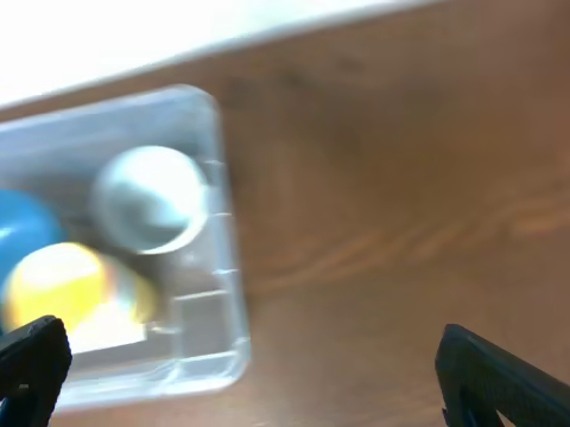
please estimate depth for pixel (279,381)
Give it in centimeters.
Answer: About 42.1 centimeters.
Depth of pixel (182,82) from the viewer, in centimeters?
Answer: Roughly 53.5 centimeters.
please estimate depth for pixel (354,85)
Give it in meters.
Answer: Roughly 0.523 meters from the viewpoint.
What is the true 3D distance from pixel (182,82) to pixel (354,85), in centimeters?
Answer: It's about 23.9 centimeters.
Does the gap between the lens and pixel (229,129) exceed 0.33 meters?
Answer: Yes
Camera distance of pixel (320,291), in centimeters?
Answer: The depth is 44.8 centimeters.
